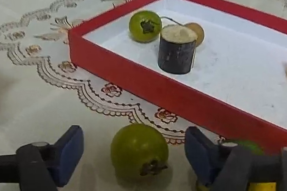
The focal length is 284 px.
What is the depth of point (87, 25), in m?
0.270
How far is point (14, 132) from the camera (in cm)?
18.8
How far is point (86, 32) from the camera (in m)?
0.271
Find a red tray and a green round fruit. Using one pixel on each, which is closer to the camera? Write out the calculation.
Red tray: at (179, 102), depth ≈ 20.3 cm
Green round fruit: at (139, 152), depth ≈ 15.2 cm
Compare the depths: 15.2 < 20.3
Answer: green round fruit
